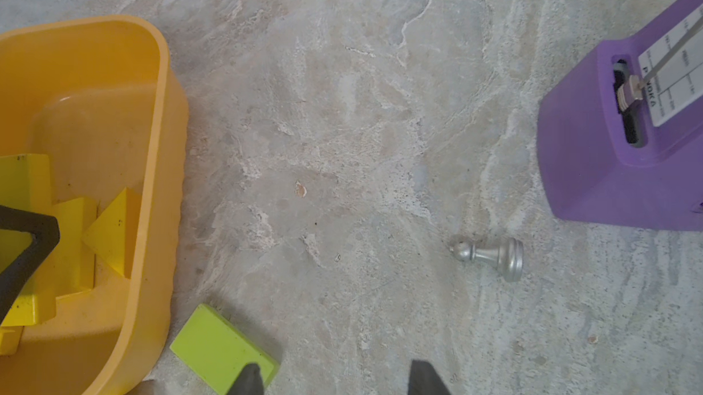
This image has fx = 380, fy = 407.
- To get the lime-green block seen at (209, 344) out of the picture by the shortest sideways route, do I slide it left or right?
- left
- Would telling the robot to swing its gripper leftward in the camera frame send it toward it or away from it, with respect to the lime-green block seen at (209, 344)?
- toward it
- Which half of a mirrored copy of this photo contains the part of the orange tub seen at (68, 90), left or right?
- right
